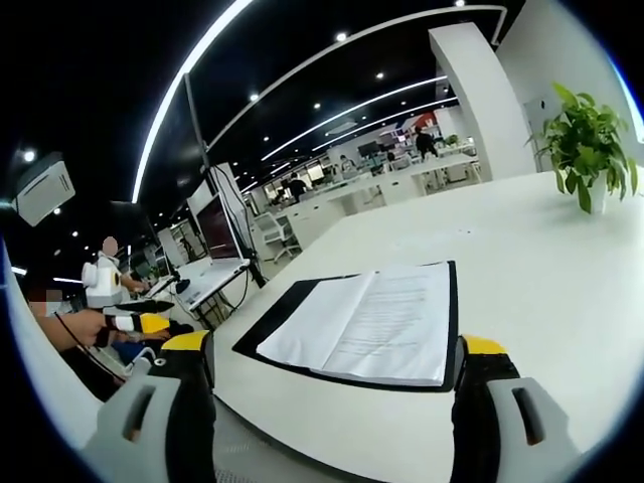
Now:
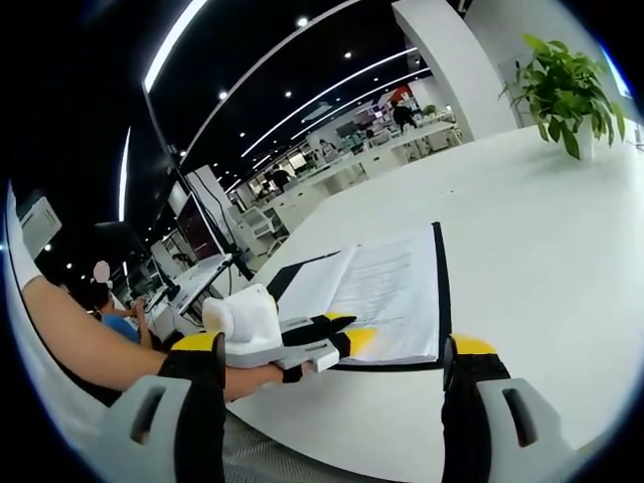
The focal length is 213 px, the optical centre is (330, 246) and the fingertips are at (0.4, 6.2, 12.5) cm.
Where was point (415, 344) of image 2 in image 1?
[425, 368]
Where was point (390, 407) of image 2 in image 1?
[397, 419]
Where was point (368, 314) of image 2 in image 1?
[383, 336]
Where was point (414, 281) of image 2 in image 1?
[427, 313]
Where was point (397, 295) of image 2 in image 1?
[412, 324]
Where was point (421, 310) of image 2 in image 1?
[432, 339]
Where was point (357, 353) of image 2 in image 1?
[370, 370]
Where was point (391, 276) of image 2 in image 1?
[407, 305]
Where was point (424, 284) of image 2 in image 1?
[436, 317]
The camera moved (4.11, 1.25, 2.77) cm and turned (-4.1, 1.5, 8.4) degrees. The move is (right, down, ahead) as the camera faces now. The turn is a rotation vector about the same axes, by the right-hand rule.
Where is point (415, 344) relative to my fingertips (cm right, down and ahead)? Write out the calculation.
Same point in image 1: (425, 368)
Lens distortion: too large to triangulate
Depth ≈ 20.7 cm
Right of the camera ≈ 9.5 cm
Down from the camera ≈ 11.1 cm
Offset = (right, down, depth) − fingertips = (9.5, 11.1, 20.7) − (0.4, 6.2, 12.5) = (9.1, 4.9, 8.2) cm
Between the fingers? no
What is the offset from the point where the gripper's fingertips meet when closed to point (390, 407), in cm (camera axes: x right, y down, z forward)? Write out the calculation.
Same point in image 1: (397, 419)
Lens distortion: too large to triangulate
Depth ≈ 16.8 cm
Right of the camera ≈ 6.2 cm
Down from the camera ≈ 16.7 cm
Offset = (right, down, depth) − fingertips = (6.2, 16.7, 16.8) − (0.4, 6.2, 12.5) = (5.8, 10.5, 4.3) cm
Between the fingers? no
